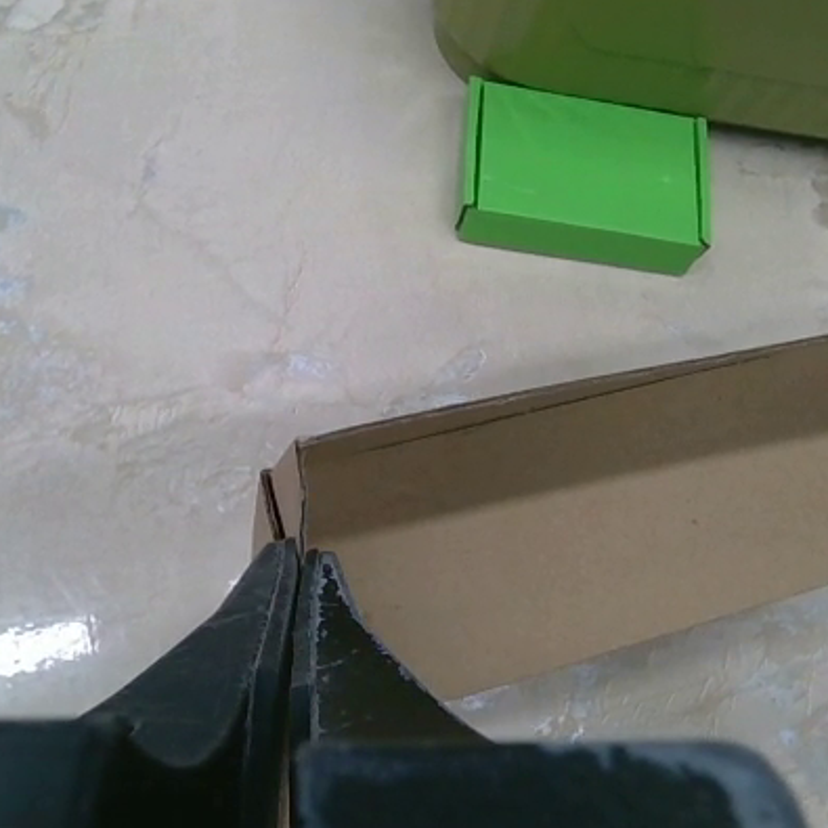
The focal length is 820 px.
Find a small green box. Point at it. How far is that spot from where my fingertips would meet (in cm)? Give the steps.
Where the fingertips would meet: at (301, 567), depth ≈ 14.8 cm
Small green box: at (581, 179), depth ≈ 41.7 cm
Forward = object depth - fingertip depth = 41.7 - 14.8 = 26.9 cm
Right of the fingertips ≈ 12.9 cm
Down from the fingertips ≈ -15.4 cm
Total distance = √(forward² + right² + down²) = √(26.9² + 12.9² + (-15.4)²) = 33.6 cm
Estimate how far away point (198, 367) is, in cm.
38.8
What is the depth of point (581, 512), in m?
0.200
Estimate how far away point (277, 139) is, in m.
0.434
